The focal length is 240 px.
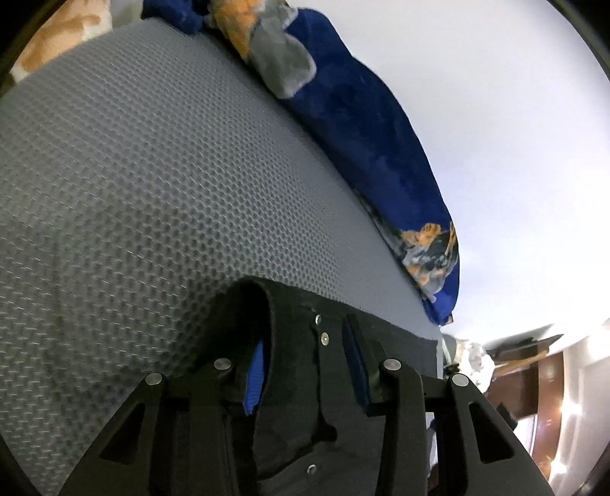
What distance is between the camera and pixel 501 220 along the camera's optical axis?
37.9cm

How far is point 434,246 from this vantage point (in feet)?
1.17

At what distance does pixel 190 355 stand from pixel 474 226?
1.780 ft

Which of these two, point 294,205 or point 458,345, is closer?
point 294,205

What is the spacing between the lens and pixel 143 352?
7.6cm

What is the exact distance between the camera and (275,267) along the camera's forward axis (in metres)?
0.15

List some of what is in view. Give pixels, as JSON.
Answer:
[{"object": "grey mesh mattress", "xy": [152, 190]}]

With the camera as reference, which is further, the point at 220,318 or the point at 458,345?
the point at 458,345

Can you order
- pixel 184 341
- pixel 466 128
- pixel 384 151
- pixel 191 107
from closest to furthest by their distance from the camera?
pixel 184 341
pixel 191 107
pixel 384 151
pixel 466 128

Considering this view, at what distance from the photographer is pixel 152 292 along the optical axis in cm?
8.6

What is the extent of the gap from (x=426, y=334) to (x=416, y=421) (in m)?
0.59

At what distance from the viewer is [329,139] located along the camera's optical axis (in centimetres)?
21.2

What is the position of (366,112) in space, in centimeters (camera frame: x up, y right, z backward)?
(13.9, 5.8, -18.8)

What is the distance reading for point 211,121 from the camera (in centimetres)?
13.0

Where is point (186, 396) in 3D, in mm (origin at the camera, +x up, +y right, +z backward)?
(-45, -39, -61)

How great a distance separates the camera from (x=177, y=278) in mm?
98

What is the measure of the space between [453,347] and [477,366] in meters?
0.47

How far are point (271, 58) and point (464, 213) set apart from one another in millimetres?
437
